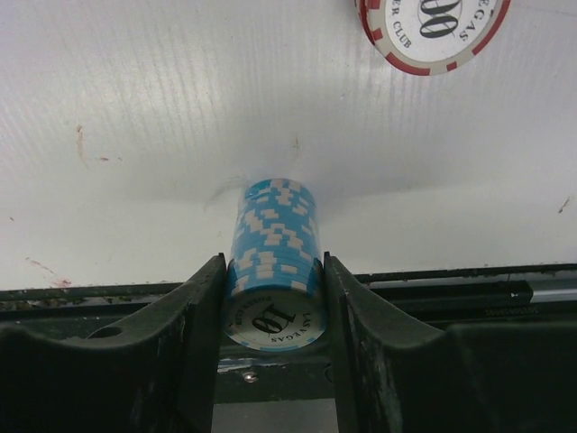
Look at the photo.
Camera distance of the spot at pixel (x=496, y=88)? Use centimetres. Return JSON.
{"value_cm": 14.4}
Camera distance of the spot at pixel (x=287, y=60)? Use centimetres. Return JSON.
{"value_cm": 13.7}
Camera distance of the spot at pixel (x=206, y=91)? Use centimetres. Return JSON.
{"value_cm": 14.4}
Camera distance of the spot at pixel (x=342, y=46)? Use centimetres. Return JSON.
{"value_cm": 13.4}
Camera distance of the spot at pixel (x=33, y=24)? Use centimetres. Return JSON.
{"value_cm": 12.9}
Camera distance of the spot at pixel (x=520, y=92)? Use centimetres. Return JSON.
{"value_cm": 14.5}
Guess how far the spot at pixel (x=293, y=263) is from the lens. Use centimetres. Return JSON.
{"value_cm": 12.7}
